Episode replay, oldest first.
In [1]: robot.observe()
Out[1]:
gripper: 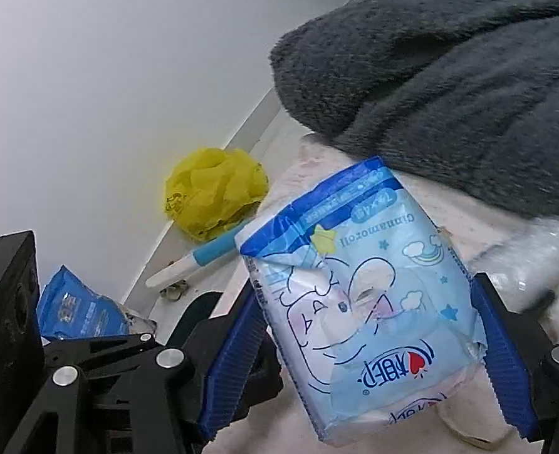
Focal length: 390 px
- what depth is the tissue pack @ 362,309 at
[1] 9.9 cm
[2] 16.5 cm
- [1]
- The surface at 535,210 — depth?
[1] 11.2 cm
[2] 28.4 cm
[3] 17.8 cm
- [3]
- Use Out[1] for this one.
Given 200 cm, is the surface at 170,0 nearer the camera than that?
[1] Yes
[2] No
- [1]
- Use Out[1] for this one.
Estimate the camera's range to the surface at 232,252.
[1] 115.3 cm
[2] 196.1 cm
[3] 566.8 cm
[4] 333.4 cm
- [1]
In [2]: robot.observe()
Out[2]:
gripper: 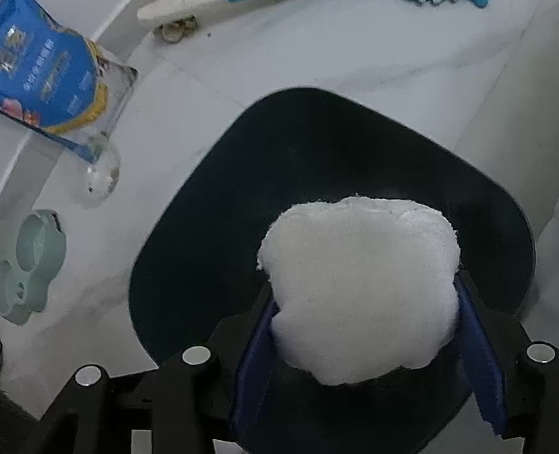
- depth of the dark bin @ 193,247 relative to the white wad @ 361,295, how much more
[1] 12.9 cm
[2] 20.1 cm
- [2]
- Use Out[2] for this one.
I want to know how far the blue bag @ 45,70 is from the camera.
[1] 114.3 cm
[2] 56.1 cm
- [2]
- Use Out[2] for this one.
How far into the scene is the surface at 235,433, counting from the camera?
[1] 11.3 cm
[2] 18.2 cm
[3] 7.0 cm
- [3]
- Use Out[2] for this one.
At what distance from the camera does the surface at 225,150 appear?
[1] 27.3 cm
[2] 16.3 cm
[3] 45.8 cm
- [1]
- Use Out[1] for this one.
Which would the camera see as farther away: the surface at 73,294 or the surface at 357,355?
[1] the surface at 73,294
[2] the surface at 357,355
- [1]
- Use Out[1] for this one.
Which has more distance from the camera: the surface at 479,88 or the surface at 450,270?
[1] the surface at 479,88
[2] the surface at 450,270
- [1]
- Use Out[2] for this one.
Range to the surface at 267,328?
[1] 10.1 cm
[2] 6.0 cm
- [1]
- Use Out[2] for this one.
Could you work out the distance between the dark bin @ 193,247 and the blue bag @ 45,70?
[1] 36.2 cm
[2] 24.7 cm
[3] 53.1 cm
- [3]
